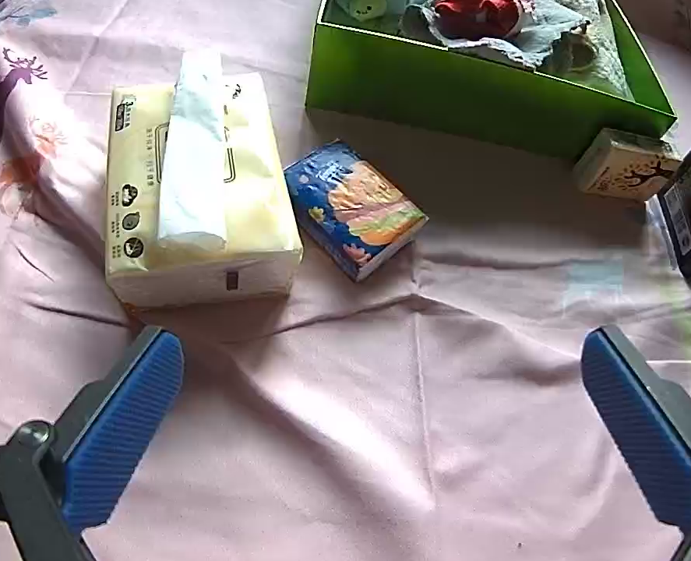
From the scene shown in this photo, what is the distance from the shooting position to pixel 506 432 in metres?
0.231

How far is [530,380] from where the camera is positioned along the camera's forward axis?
0.246 m

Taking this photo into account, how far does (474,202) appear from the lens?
0.976 ft

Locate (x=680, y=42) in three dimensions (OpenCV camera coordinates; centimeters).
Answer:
(47.7, -32.0, 49.2)

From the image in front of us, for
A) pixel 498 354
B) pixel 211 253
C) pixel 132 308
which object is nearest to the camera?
pixel 211 253

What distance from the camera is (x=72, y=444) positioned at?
73 millimetres

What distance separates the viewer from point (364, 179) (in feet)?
0.861

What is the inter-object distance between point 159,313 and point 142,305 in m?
0.010

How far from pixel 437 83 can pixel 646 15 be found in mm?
456

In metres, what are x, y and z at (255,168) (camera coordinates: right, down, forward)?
(-0.044, -0.053, 0.224)

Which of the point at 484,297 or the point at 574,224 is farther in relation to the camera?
the point at 574,224

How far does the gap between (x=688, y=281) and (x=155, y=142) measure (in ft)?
1.218

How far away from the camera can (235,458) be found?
0.207m

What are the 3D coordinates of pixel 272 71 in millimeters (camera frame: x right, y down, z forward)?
(-56, -151, 323)

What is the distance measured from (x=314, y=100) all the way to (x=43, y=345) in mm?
230

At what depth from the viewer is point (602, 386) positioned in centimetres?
9.7

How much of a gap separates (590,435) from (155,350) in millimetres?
231

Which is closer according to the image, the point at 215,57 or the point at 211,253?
the point at 211,253

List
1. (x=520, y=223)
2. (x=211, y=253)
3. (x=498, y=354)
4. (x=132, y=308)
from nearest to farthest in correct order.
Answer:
(x=211, y=253) < (x=132, y=308) < (x=498, y=354) < (x=520, y=223)

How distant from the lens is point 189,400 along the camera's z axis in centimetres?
21.6

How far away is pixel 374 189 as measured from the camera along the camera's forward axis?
260 mm

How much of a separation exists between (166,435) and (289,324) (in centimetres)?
8.5
